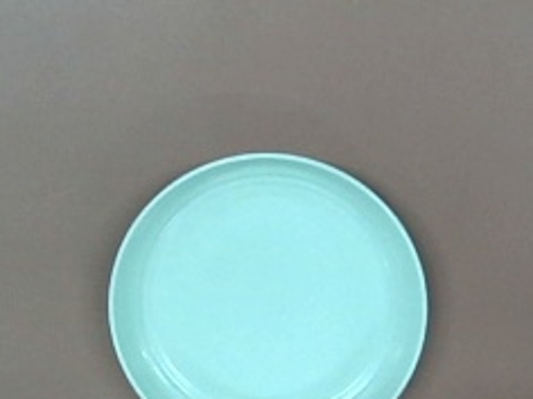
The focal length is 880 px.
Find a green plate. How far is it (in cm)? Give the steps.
Location: (269, 303)
Endpoints: (107, 307), (427, 307)
Span in pixels = 427 - 107 = 320 px
Actual span ≈ 20.0 cm
Distance from the camera = focal length × actual span / span in pixels = 880 × 20.0 / 320 = 55.0 cm
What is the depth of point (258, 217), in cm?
55.6
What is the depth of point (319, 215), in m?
0.556
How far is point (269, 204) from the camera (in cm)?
55.4
